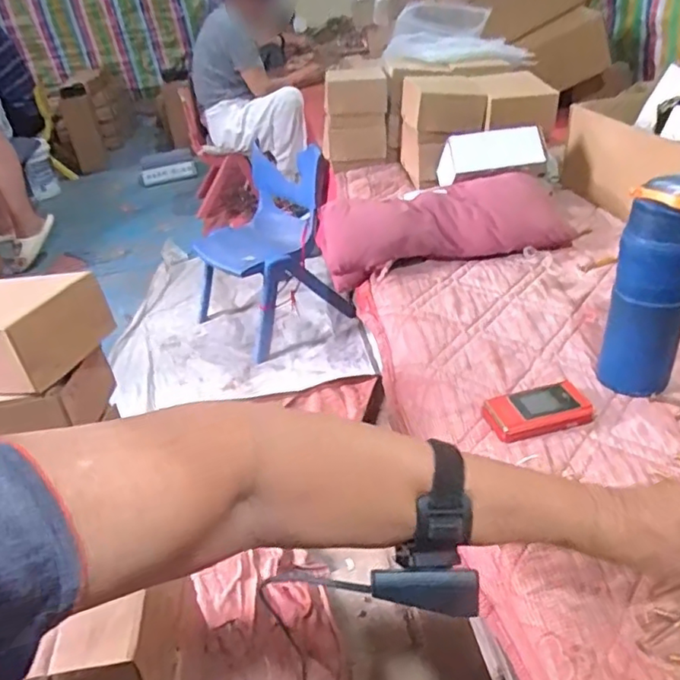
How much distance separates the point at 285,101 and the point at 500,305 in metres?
1.481

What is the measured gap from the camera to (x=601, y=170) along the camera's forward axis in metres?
1.055

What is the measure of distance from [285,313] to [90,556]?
1.447 m

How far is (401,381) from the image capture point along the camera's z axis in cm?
72.6

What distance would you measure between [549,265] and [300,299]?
920 millimetres

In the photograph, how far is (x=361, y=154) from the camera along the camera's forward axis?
130.9 cm

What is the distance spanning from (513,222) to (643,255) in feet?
1.228

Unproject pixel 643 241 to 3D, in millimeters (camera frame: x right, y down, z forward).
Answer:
(291, -94, 565)

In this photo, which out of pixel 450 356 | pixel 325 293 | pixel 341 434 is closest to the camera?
pixel 341 434

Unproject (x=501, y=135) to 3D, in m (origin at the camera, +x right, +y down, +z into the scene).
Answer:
(0.280, -0.353, 1.022)

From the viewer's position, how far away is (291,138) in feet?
7.042

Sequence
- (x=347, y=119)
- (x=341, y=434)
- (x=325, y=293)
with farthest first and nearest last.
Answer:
(x=325, y=293), (x=347, y=119), (x=341, y=434)

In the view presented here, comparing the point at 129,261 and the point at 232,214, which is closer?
the point at 129,261

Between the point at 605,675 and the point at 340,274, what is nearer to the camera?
the point at 605,675

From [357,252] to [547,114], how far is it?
514mm

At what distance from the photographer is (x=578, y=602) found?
0.449 m

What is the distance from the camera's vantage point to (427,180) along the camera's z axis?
1142 millimetres

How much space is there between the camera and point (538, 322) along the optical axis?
2.546ft

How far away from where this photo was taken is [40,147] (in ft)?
8.198

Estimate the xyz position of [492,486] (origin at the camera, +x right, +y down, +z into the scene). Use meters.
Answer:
(0.096, 0.092, 0.373)

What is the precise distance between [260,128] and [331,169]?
83.2 cm

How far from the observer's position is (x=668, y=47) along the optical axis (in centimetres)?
147.6
